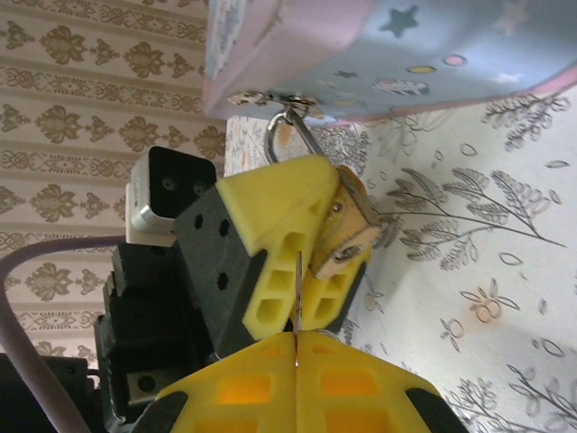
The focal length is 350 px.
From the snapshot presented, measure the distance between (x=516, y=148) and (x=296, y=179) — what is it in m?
0.064

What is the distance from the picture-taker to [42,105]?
617mm

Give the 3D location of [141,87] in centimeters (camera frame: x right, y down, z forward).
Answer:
(-28.7, -24.5, 66.8)

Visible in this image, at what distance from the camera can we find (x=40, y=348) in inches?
24.41

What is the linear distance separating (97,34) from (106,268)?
17.01 inches

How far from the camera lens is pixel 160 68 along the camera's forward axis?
2.226 feet

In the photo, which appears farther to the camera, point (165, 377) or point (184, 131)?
point (184, 131)

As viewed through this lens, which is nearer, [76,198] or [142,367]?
[142,367]

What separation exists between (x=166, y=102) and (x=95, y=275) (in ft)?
1.164

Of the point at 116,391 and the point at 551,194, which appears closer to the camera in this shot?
the point at 551,194

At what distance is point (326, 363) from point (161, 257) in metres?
0.100

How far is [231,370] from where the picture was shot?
7.1 centimetres

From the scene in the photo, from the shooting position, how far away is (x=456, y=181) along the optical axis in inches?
4.60

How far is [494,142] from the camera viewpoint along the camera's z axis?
0.104 m

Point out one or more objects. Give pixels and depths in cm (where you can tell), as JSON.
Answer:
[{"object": "key", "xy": [298, 298]}, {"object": "brass padlock", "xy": [347, 230], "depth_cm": 11.1}]

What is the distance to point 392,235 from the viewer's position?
149mm

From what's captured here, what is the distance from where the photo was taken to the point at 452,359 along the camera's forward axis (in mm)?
115

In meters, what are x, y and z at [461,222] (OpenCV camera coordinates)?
(0.055, 0.002, 0.114)
